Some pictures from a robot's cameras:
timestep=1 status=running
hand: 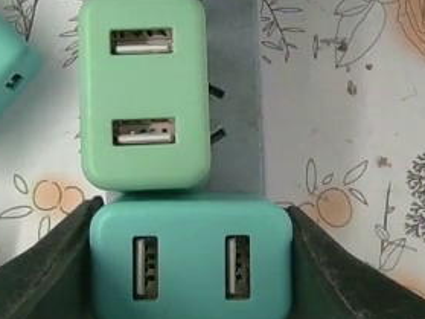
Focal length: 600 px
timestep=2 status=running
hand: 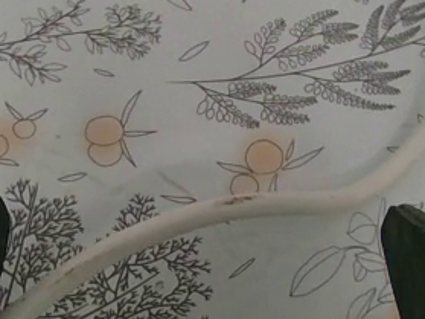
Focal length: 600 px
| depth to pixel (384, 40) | 19.4cm |
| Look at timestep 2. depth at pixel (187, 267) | 16.9cm |
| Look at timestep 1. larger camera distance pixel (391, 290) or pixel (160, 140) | pixel (160, 140) |
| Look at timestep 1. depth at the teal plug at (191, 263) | 12.1cm |
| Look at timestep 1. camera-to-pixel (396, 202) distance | 19.7cm |
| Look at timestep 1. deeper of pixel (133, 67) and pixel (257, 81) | pixel (257, 81) |
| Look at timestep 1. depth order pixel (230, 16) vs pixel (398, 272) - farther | pixel (398, 272) |
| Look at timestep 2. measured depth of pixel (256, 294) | 17.1cm |
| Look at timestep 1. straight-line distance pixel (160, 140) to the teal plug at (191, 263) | 2.5cm |
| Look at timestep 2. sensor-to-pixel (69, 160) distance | 17.0cm |
